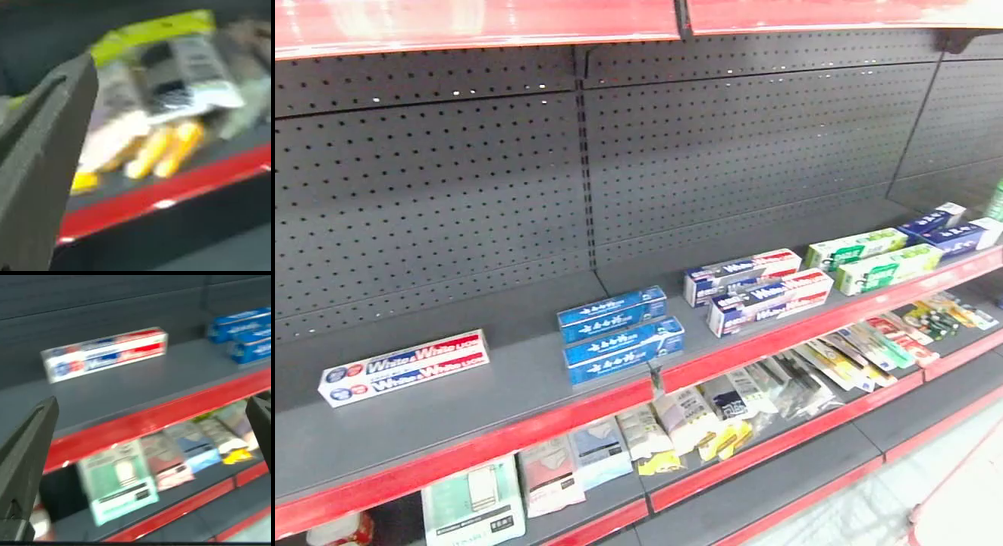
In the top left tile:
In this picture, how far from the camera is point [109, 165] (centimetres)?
I'd say 84.3 centimetres.
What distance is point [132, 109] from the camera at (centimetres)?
I'd estimate 82.3 centimetres.
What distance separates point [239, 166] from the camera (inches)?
Approximately 32.5 inches.
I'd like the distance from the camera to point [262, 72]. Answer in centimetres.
Close to 86.1 centimetres.
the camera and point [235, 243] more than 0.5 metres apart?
Yes
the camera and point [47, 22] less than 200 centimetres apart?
Yes
